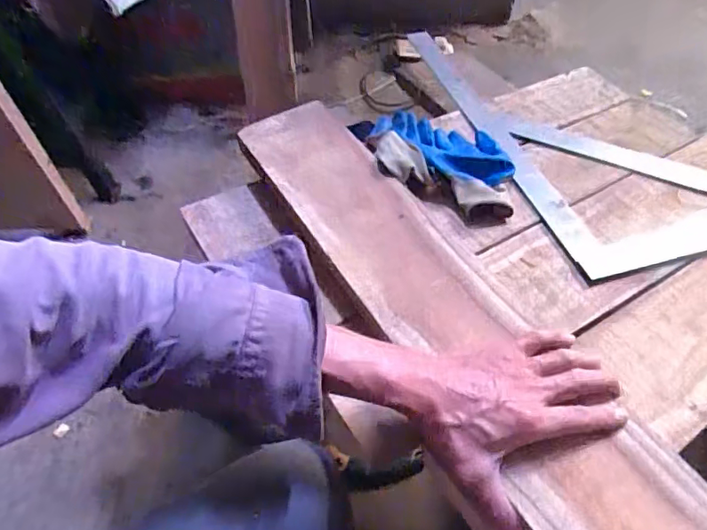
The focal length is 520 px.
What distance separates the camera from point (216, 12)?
1.42 meters

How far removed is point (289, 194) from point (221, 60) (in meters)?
1.05

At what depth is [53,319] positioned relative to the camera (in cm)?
32.1

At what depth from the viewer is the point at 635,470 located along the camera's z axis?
0.38 metres

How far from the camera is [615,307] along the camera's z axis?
52.5cm

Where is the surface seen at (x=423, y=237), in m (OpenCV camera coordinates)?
(0.077, -0.029, 0.555)

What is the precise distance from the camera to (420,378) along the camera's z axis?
0.40 metres

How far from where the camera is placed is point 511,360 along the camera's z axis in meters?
0.42

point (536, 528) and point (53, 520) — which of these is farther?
point (53, 520)

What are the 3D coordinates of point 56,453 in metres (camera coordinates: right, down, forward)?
(-0.523, 0.337, 0.992)

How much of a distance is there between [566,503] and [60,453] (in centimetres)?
93.2

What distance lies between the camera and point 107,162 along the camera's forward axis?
1418mm

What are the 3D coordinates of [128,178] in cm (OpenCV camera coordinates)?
(-56.8, -22.0, 143.5)

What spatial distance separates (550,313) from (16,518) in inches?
37.11

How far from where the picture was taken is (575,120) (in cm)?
75.5

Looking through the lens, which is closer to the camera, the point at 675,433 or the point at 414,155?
the point at 675,433

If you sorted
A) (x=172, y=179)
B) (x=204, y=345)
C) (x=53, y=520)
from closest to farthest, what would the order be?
(x=204, y=345) < (x=53, y=520) < (x=172, y=179)

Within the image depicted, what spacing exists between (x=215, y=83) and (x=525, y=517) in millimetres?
1432

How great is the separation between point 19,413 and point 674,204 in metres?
0.69

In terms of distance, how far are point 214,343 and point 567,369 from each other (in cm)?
27.6

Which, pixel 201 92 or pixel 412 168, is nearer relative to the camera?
pixel 412 168

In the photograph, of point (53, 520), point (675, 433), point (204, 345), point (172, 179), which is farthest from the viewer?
point (172, 179)

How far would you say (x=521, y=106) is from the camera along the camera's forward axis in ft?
2.56
